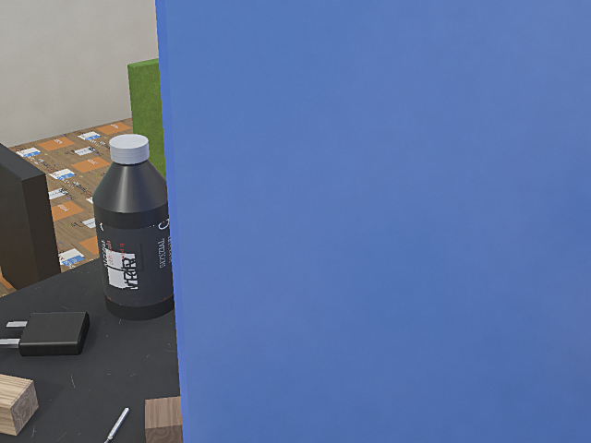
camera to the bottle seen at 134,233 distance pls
53.5 centimeters, roughly.
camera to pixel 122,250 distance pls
54.3 centimeters, roughly.
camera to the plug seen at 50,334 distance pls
53.4 centimeters, roughly.
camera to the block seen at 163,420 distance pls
44.5 centimeters, roughly.
